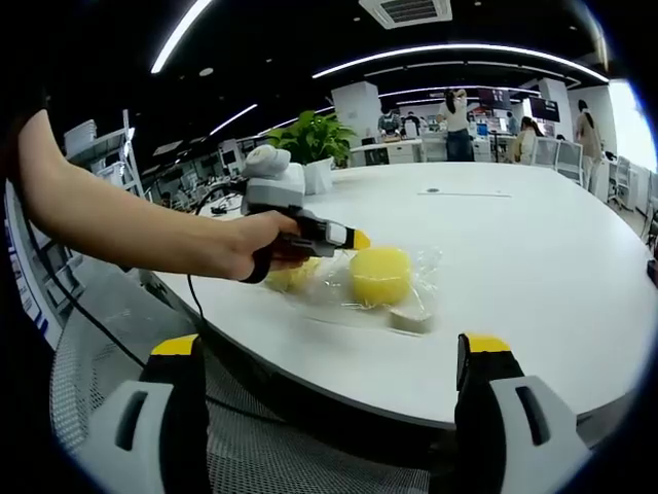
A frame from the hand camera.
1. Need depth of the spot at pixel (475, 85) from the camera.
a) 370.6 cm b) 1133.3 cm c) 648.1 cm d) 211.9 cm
a
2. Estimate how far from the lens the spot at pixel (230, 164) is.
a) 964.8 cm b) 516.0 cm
b
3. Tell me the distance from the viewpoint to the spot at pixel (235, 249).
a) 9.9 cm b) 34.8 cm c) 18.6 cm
c
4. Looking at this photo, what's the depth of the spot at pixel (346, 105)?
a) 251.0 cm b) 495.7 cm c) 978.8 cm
b
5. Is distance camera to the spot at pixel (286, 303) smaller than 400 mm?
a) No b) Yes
b
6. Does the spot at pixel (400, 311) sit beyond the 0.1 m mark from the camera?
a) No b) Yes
b
